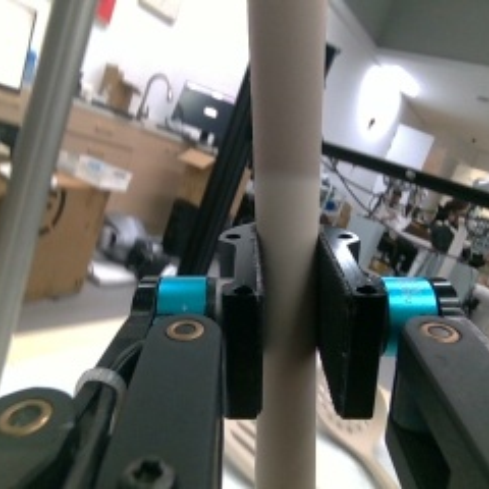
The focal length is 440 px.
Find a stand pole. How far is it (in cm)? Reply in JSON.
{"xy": [29, 194], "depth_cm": 21.4}
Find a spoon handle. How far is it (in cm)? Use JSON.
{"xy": [284, 233], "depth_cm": 9.5}
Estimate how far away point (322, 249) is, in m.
0.095
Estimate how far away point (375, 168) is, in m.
1.194
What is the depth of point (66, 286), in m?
2.001
